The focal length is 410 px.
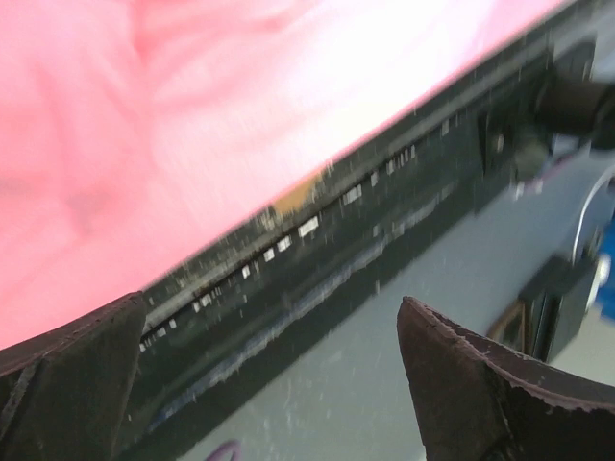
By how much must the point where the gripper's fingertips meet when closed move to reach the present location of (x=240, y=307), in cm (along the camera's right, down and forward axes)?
(-3.4, 2.9, 14.1)

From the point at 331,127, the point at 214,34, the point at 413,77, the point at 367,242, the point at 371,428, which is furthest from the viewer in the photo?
the point at 371,428

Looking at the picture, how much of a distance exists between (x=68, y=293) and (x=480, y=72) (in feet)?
1.158

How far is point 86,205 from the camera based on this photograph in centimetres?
19.8

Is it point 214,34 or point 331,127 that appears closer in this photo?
point 214,34

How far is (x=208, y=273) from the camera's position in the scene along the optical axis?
0.860ft

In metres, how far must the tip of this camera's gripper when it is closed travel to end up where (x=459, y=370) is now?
0.072

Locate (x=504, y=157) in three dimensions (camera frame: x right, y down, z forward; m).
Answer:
(0.204, -0.076, 0.431)

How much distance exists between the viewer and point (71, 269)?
0.673 ft

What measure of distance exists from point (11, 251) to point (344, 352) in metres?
0.284

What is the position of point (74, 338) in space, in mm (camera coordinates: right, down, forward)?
(-56, 26, 96)

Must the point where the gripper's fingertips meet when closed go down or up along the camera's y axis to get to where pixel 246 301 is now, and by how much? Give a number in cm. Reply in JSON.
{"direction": "down", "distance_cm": 2.4}

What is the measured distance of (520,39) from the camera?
0.376 meters

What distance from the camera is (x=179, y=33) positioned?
19.6 cm

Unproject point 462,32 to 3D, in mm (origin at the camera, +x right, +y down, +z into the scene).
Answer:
(120, -154, 324)

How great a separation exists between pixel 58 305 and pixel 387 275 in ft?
0.874

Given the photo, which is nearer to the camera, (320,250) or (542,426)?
(542,426)

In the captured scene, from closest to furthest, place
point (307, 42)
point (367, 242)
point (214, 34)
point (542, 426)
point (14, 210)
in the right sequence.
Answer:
point (542, 426), point (14, 210), point (214, 34), point (307, 42), point (367, 242)

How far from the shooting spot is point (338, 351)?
380 millimetres

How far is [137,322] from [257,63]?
6.14 inches

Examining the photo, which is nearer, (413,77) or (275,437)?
(413,77)

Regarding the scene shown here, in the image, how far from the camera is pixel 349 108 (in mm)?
281

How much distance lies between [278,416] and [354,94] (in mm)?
274

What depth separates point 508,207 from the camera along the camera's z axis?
0.484 meters

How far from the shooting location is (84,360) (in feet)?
0.323

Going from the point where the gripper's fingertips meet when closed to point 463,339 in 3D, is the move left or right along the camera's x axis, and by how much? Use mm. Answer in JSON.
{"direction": "right", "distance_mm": 51}

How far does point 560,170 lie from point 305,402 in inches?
17.02
